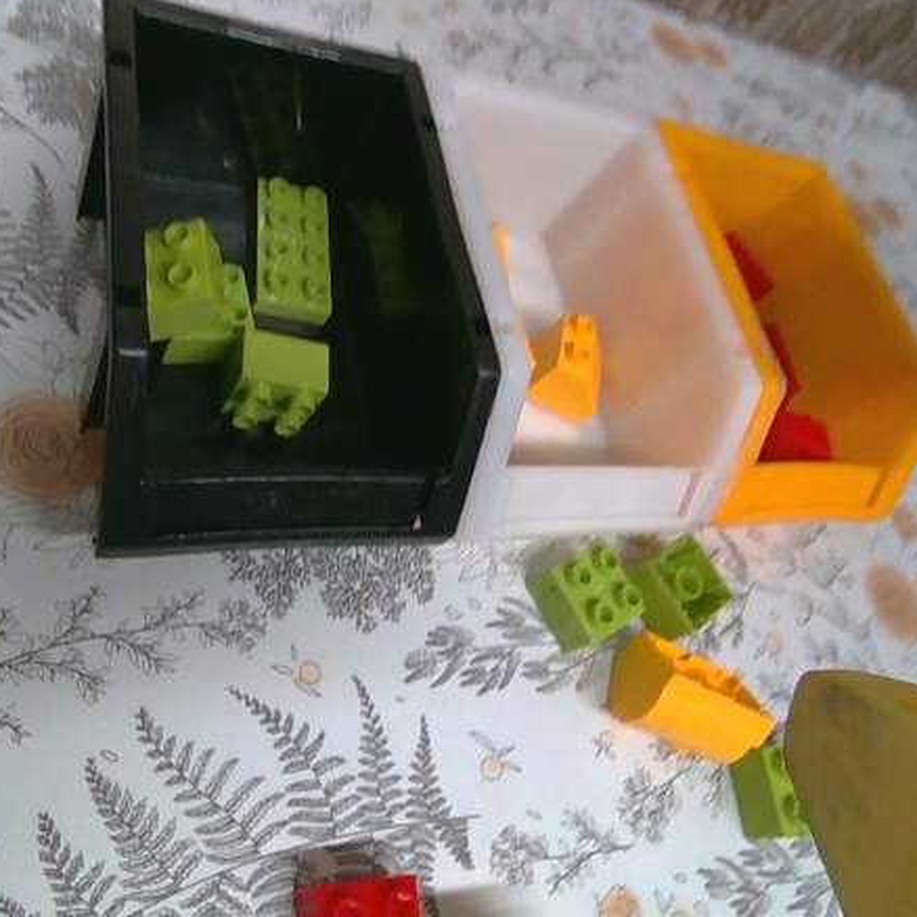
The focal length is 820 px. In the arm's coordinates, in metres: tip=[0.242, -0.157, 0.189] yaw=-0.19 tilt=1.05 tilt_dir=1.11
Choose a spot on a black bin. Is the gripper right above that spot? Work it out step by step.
Black bin: at (264, 530)
Going straight down, the gripper lands at: (123, 824)
Error right in the picture ~ 0.027 m
Error up in the picture ~ 0.082 m
Picture right, in the arm's axes = (cos(yaw), sin(yaw)) = (cos(-0.19), sin(-0.19)) = (0.982, -0.189)
Picture up, in the arm's axes = (-sin(yaw), cos(yaw)) = (0.189, 0.982)
Move = error right * picture right + error up * picture up = 0.027 * (0.982, -0.189) + 0.082 * (0.189, 0.982) = (0.042, 0.075) m
Goal = tip + move = (0.242, -0.157) + (0.042, 0.075) = (0.284, -0.082) m
Length of the move = sqrt(0.042**2 + 0.075**2) = 0.086 m
Lined up (within 0.02 m)? 0.086 >= 0.02, so no
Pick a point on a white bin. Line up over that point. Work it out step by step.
White bin: at (610, 486)
Going straight down, the gripper lands at: (123, 824)
Error right in the picture ~ 0.158 m
Error up in the picture ~ 0.116 m
Picture right, in the arm's axes = (cos(yaw), sin(yaw)) = (cos(-0.19), sin(-0.19)) = (0.982, -0.189)
Picture up, in the arm's axes = (-sin(yaw), cos(yaw)) = (0.189, 0.982)
Move = error right * picture right + error up * picture up = 0.158 * (0.982, -0.189) + 0.116 * (0.189, 0.982) = (0.177, 0.084) m
Goal = tip + move = (0.242, -0.157) + (0.177, 0.084) = (0.419, -0.073) m
Length of the move = sqrt(0.177**2 + 0.084**2) = 0.196 m
Already lined up (within 0.02 m)? 0.196 >= 0.02, so no
